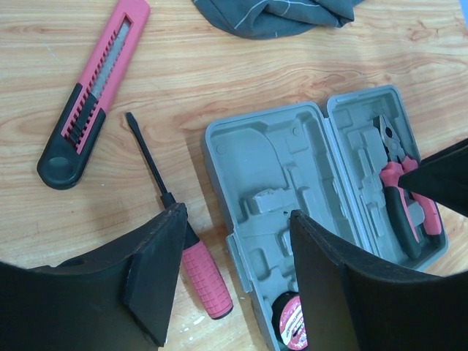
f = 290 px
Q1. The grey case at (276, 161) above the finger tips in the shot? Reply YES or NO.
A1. YES.

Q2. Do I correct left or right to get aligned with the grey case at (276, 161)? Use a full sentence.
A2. For alignment with the grey case at (276, 161), the direction of travel is right.

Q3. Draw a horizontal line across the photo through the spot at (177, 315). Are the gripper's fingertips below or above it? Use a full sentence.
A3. The gripper's fingertips appear above the spot at (177, 315) in the photo.

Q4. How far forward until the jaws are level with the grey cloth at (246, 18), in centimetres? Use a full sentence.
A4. For the fingertips to be even with the grey cloth at (246, 18), the arm must advance 17.9 centimetres.

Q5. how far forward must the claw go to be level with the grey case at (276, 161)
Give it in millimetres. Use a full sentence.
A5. Depth-wise, along the approach, the grey case at (276, 161) lies in front of the fingers by 96 millimetres.

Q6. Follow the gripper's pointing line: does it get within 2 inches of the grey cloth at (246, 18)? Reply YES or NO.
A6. YES.

